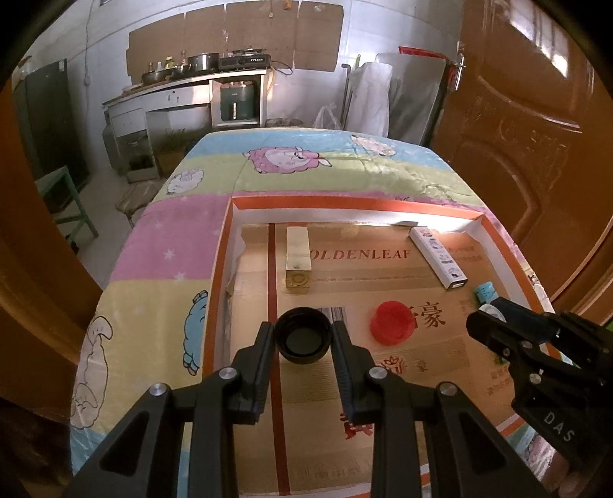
1. To get the white box at (452, 277) out of the picture by the longest sideways route, do I slide it right or left?
Left.
2. Would the white box at (452, 277) be on the left or right hand side of a person facing the camera head-on?
Left.
